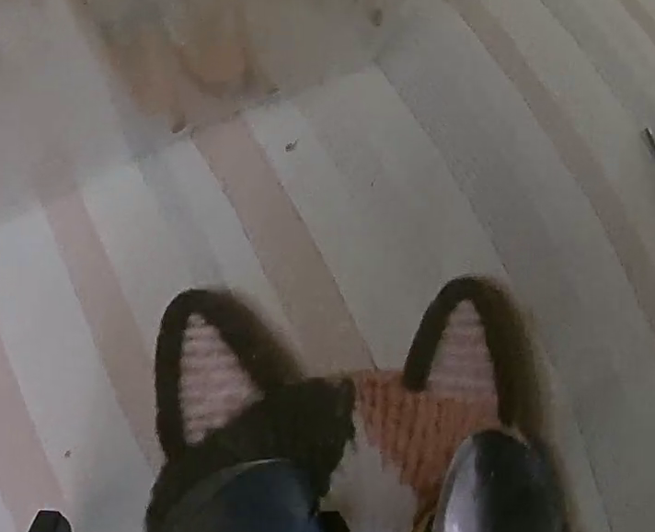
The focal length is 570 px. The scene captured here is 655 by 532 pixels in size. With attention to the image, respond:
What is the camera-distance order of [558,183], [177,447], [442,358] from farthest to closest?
[558,183], [442,358], [177,447]

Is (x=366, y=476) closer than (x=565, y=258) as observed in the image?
Yes

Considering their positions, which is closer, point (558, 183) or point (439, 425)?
point (439, 425)

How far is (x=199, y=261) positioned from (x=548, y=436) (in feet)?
0.367

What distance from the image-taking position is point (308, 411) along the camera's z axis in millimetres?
142

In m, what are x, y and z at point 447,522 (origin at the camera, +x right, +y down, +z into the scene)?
(0.030, 0.056, 0.119)

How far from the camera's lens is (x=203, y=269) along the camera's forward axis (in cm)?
14.8

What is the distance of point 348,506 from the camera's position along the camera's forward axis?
0.444 ft

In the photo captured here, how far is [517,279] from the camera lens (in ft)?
0.541

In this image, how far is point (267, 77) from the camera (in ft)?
0.513

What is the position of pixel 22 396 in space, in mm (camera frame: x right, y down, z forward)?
(-79, 33, 129)

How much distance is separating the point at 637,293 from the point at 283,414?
127mm

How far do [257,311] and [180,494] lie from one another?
5.2cm

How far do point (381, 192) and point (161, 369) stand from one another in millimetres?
80

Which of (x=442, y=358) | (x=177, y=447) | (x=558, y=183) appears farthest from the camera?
(x=558, y=183)

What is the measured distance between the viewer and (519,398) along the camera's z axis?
6.07 inches

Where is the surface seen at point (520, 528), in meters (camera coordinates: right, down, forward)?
(0.050, 0.059, 0.120)

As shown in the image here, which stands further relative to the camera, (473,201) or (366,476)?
(473,201)

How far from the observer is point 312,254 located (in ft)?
0.510

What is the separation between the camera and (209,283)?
0.148 m

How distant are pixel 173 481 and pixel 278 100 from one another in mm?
115

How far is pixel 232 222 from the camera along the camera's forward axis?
0.154m

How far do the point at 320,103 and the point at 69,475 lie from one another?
130 millimetres
